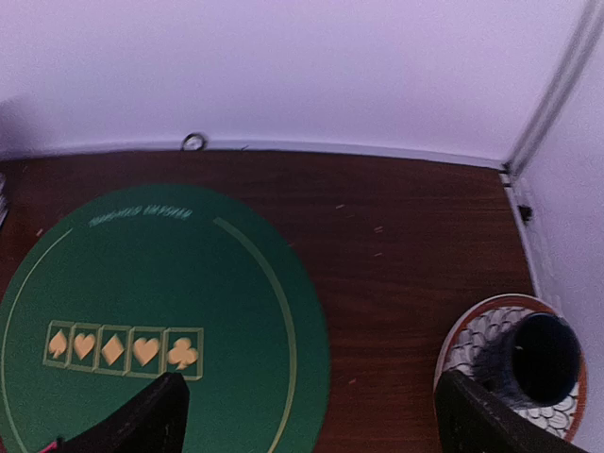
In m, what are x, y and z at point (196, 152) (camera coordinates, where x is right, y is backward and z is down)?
(-0.177, -0.489, -0.116)

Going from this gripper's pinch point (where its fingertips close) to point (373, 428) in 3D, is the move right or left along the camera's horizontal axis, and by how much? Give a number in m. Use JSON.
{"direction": "right", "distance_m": 0.065}

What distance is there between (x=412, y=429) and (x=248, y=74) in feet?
1.509

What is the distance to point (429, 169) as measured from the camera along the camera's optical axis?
1.518 ft

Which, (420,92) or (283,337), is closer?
(283,337)

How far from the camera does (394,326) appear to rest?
332 millimetres

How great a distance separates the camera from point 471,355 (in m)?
0.261

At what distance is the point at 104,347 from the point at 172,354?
3.69 inches

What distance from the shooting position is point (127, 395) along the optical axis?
28.2 centimetres

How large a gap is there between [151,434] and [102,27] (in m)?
0.453

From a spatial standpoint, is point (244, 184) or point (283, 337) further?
point (244, 184)

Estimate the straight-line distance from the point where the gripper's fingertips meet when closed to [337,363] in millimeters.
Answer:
239

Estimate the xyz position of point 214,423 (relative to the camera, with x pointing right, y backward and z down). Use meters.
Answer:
(-0.093, -0.273, 0.202)

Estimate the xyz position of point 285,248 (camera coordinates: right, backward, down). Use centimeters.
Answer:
(-2.6, -38.8, 2.9)

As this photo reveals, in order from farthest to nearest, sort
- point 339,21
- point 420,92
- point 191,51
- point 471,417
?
point 420,92 → point 191,51 → point 339,21 → point 471,417

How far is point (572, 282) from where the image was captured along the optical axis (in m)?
0.315

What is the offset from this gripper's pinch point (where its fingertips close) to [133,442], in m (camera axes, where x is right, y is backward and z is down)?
(-0.043, 0.036, -0.003)

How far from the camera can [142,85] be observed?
1.272 feet

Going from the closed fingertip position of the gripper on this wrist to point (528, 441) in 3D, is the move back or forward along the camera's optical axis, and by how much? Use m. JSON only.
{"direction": "back", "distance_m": 0.044}

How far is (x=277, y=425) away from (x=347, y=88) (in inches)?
16.10

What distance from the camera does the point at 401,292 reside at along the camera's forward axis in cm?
35.5

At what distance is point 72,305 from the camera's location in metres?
0.339

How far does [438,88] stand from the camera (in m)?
0.386

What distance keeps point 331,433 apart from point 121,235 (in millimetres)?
367

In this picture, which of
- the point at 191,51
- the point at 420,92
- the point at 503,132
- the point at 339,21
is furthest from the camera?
the point at 503,132

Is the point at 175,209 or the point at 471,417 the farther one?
the point at 175,209

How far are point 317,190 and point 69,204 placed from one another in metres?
0.416
